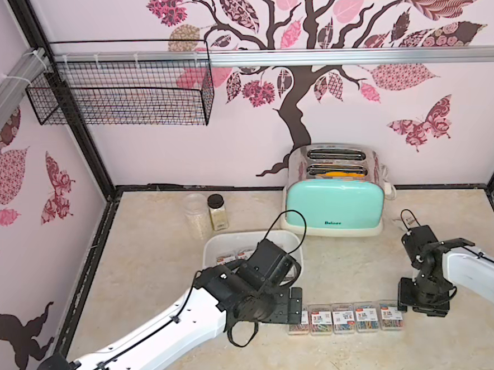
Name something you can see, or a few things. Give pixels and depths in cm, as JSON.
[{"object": "white plastic storage box", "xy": [216, 251], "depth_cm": 102.4}, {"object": "mint green toaster", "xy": [336, 189], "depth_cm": 99.3}, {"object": "clear plastic jar", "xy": [197, 215], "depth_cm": 104.8}, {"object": "black-lidded spice jar", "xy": [219, 218], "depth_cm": 109.2}]
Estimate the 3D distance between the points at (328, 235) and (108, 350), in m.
0.735
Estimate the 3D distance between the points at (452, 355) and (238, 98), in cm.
81.0
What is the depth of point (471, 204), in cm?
121.1
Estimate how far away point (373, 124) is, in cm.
111.8
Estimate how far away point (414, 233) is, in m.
0.808
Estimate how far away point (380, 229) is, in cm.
110.3
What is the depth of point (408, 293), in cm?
86.7
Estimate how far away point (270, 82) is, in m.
1.023
